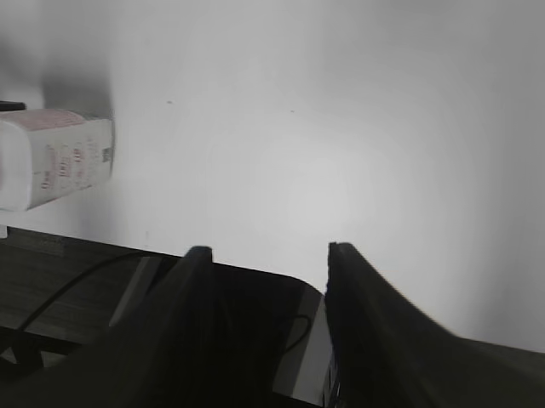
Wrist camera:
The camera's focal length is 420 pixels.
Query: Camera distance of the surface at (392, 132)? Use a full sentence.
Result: The camera is separated from the surface at (392, 132) by 285 mm.
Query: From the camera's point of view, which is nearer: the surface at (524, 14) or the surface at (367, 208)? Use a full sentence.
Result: Measured from the camera, the closer of the surface at (524, 14) and the surface at (367, 208) is the surface at (524, 14).
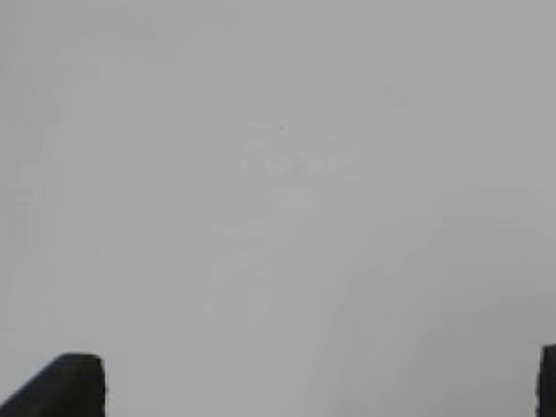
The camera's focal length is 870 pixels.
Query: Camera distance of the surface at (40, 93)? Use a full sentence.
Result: The camera is separated from the surface at (40, 93) by 496 mm.
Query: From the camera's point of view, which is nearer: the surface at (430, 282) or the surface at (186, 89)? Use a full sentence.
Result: Measured from the camera, the closer of the surface at (430, 282) and the surface at (186, 89) is the surface at (430, 282).
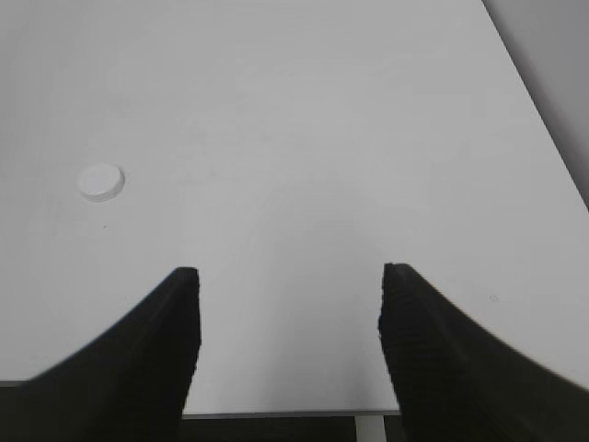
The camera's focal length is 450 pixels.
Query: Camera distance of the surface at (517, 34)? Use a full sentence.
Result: The camera is separated from the surface at (517, 34) by 578 mm.
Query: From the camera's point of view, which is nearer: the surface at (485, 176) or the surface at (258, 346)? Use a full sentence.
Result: Measured from the camera, the closer of the surface at (485, 176) and the surface at (258, 346) is the surface at (258, 346).
